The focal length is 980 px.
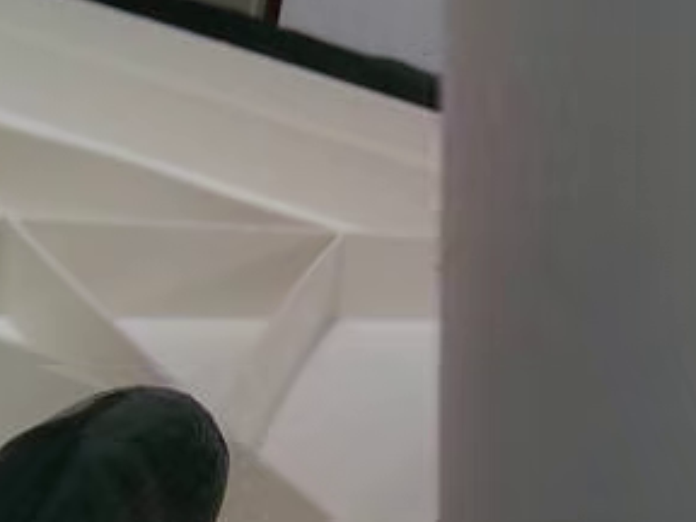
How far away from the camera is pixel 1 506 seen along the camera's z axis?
0.229 feet

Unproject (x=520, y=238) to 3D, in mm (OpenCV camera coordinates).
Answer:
(11, -2, 63)

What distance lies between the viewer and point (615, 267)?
0.060m

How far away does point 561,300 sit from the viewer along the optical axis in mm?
62

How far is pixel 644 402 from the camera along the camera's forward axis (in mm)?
63

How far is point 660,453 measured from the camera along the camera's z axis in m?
0.065

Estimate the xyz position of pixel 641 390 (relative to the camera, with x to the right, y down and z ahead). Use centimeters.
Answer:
(1.9, 0.8, 6.3)

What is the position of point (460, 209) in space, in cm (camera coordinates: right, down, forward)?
(0.8, -0.4, 6.8)

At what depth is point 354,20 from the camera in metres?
0.519

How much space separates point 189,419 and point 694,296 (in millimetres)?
52

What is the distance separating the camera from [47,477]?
0.240ft

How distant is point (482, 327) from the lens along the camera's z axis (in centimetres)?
6.9

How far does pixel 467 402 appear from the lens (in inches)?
2.88
